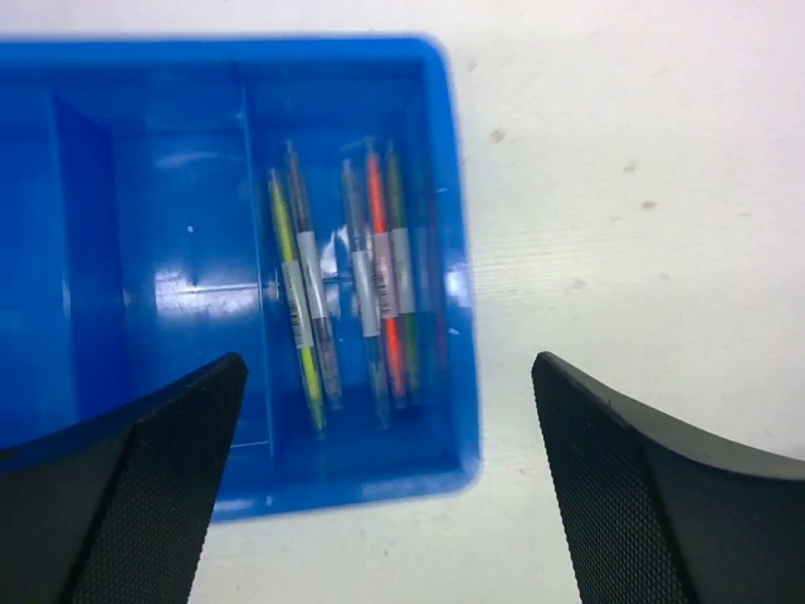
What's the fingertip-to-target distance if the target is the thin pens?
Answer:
13.4 centimeters
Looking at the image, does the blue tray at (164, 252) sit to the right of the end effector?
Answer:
No
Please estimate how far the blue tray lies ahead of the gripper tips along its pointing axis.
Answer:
12.2 centimeters
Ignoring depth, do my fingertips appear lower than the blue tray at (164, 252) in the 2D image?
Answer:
Yes
